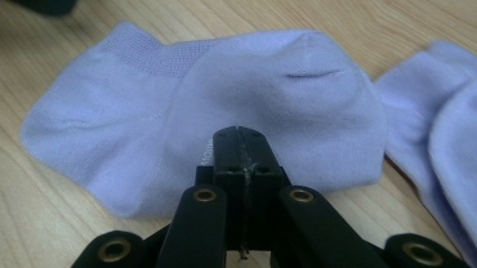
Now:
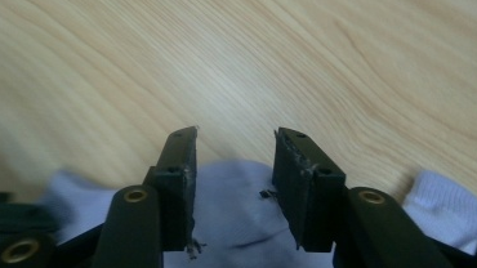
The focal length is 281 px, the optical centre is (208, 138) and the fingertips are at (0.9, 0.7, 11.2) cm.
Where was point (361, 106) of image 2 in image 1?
out of view
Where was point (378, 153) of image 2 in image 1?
[393, 33]
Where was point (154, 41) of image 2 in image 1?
out of view
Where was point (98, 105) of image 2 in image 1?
out of view
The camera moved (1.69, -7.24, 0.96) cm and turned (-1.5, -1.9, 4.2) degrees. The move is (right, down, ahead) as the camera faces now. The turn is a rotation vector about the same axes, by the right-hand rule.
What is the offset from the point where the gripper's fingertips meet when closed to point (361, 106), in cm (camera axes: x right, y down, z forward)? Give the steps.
In image 1: out of view, so can't triangulate
Depth by eye ≈ 13.8 cm
Right of the camera = (x − centre x) × depth / focal length = (361 − 208) × 13.8 / 281 = 7.5 cm
Down from the camera = (y − centre y) × depth / focal length = (106 − 138) × 13.8 / 281 = -1.6 cm
Offset = (right, down, depth) − fingertips = (7.5, -1.6, 13.8) − (0.9, 0.7, 11.2) = (6.6, -2.3, 2.6) cm
Is that point where the fingertips would close? no
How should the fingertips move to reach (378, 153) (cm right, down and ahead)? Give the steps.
In image 1: (393, 33)
Lens distortion: small
With the camera's turn undone = (393, 33) rotated by (1.5, 1.9, -4.2) degrees = (400, 8)
Disparity in y = 8 − 153 = -145 px
Pixels from centre = 8 − 138 = -130 px
Depth = (focal length × move down − pixels from centre × move ahead) / disparity = (281 × (-7.24) − (-130) × 0.96) / (-145) = (-2034.44 − (-124.8)) / (-145) = -1909.64 / (-145) = 13.2 cm
Right of the camera = (x − centre x) × depth / focal length = (378 − 208) × 13.2 / 281 = 8.0 cm
Down from the camera = (y − centre y) × depth / focal length = (153 − 138) × 13.2 / 281 = 0.7 cm
Offset = (right, down, depth) − fingertips = (8.0, 0.7, 13.2) − (0.9, 0.7, 11.2) = (7.1, 0.0, 2.0) cm
Is that point where the fingertips would close? no
